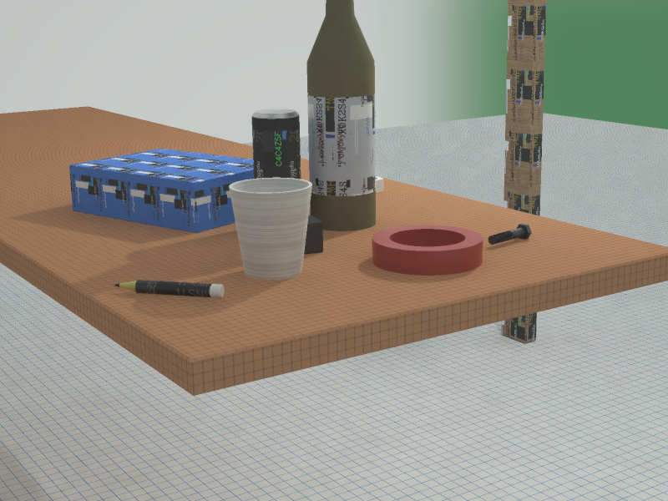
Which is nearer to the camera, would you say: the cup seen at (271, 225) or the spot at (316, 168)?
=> The cup seen at (271, 225)
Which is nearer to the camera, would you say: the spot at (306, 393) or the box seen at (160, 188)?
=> The box seen at (160, 188)
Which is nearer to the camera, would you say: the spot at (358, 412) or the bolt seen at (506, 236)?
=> The bolt seen at (506, 236)
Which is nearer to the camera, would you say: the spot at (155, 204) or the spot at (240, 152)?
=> The spot at (155, 204)
